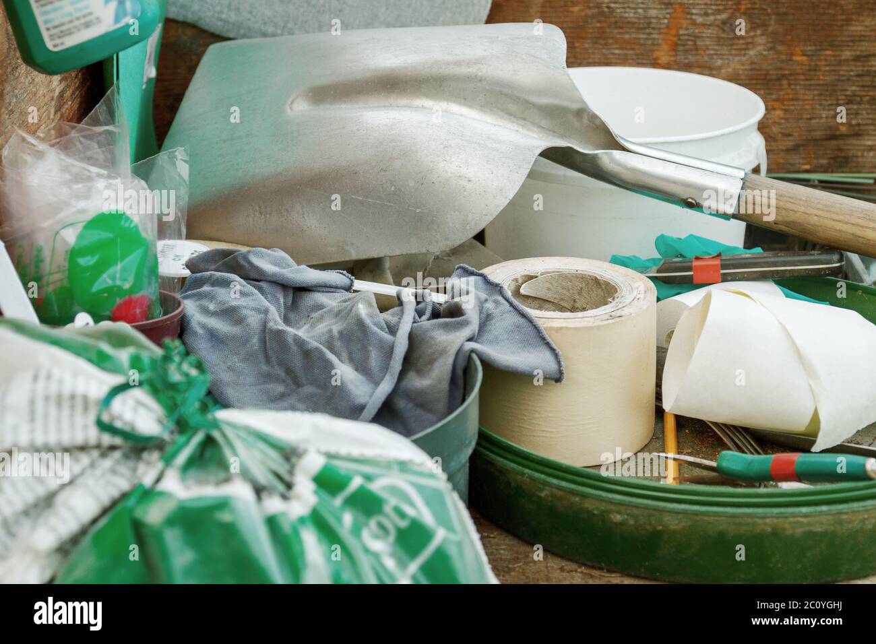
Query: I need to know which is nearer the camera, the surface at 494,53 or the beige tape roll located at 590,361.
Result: the beige tape roll located at 590,361
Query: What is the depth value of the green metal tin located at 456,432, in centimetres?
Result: approximately 82.0 centimeters
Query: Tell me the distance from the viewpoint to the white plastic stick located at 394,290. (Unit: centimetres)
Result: approximately 98.9 centimeters
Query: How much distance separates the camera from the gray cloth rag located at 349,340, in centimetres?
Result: approximately 92.3 centimeters
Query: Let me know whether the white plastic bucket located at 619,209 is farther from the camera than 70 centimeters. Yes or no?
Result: yes
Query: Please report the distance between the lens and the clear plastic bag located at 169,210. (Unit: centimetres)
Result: approximately 100.7 centimeters
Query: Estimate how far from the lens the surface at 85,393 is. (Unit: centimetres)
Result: approximately 68.6 centimeters
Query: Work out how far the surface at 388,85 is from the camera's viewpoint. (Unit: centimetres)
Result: approximately 114.5 centimeters
